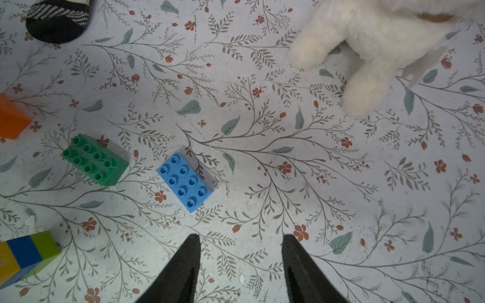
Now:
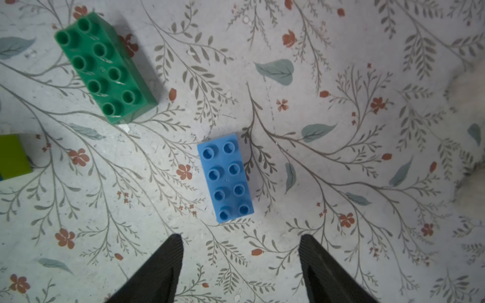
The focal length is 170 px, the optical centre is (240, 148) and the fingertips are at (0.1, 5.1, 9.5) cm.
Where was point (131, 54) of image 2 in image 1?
[106, 145]
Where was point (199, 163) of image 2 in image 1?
[167, 185]
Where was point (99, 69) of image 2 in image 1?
[88, 159]
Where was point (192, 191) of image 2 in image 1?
[170, 207]
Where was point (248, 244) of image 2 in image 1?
[227, 225]
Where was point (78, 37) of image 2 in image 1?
[75, 151]
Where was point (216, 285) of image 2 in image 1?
[220, 276]
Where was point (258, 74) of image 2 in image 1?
[180, 116]
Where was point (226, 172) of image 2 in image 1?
[179, 175]
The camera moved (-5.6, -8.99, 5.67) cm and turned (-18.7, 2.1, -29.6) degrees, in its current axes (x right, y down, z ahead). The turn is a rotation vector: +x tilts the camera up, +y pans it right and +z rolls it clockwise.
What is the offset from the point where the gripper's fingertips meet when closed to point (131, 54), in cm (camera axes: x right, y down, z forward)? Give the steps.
Same point in image 1: (106, 145)
Lens distortion: small, but non-square pixels can throw off triangulation
Estimated depth: about 13.6 cm
Right of the camera: about -8.8 cm
Down from the camera: about -7.0 cm
From the fingertips = (right, down, depth) - fingertips = (-8.8, -7.0, 13.6) - (0.1, 5.1, 9.5) = (-8.9, -12.1, 4.1) cm
Between the fingers? no
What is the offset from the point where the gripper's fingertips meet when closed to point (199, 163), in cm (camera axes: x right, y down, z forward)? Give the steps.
Same point in image 1: (167, 185)
Lens distortion: small
Without the rotation = (167, 185) rotated by (18.7, -2.1, 29.6) degrees = (164, 87)
Parallax in y = 87 - 163 = -76 px
Pixels from centre = 87 - 148 = -61 px
Depth = (focal length * move down - pixels from centre * move ahead) / parallax = (170 * (-8.99) - (-61) * 5.67) / (-76) = (-1528.3 - (-345.87)) / (-76) = -1182.43 / (-76) = 15.6 cm
Right of the camera = (x - centre x) * depth / focal length = (199 - 240) * 15.6 / 170 = -3.8 cm
Down from the camera = (y - centre y) * depth / focal length = (163 - 148) * 15.6 / 170 = 1.4 cm
From the fingertips = (right, down, depth) - fingertips = (-3.8, 1.4, 15.6) - (0.1, 5.1, 9.5) = (-3.9, -3.7, 6.1) cm
Between the fingers? no
